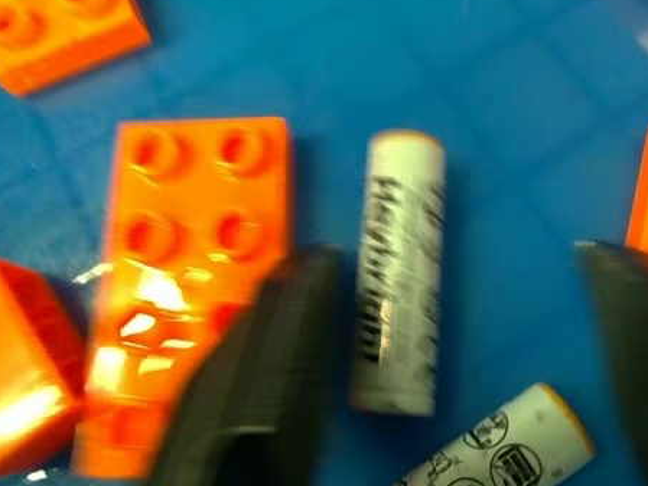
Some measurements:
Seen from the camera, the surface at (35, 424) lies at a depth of 9.4 cm.
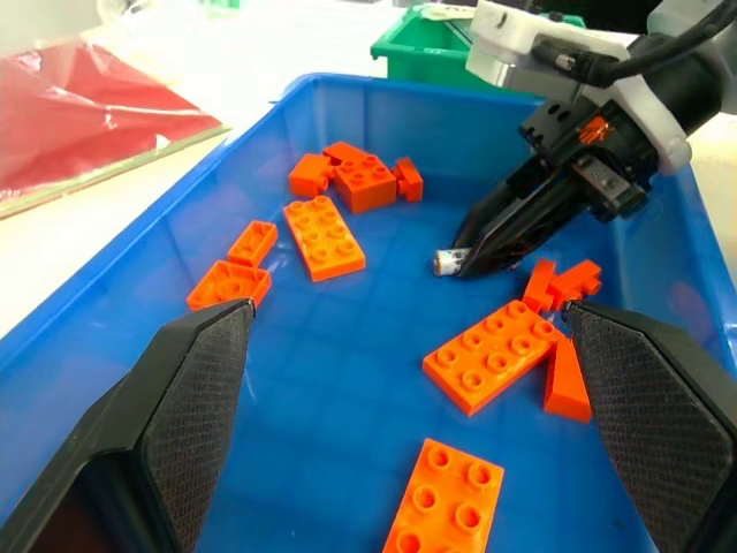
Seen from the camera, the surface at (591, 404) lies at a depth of 8.8 cm.
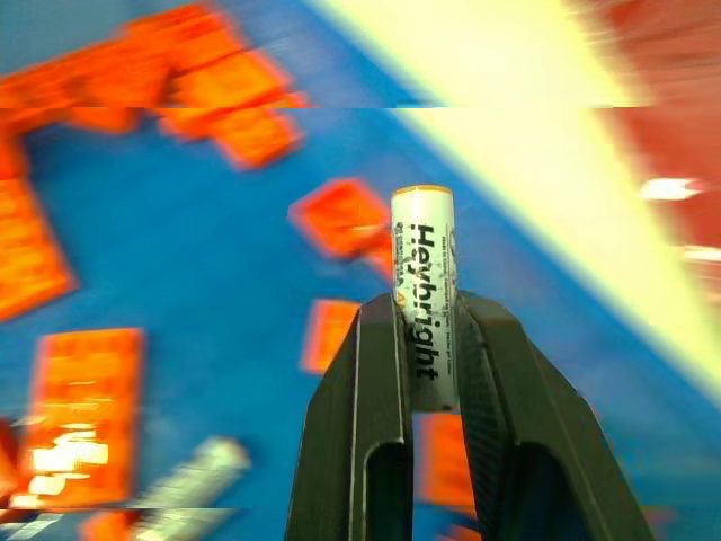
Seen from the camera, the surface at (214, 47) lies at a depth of 24.9 cm.
